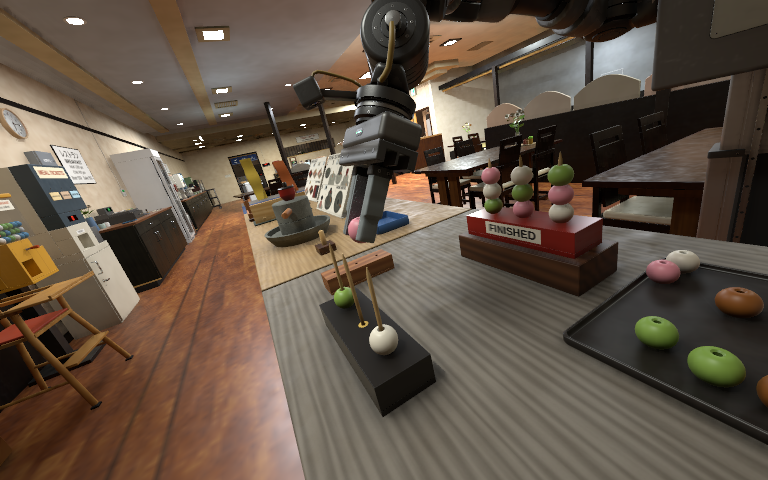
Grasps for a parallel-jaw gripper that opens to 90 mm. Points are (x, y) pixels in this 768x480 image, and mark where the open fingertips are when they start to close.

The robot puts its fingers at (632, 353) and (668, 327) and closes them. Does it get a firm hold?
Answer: Yes

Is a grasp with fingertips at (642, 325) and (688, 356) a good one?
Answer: Yes

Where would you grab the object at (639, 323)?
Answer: [[621, 332], [694, 350]]

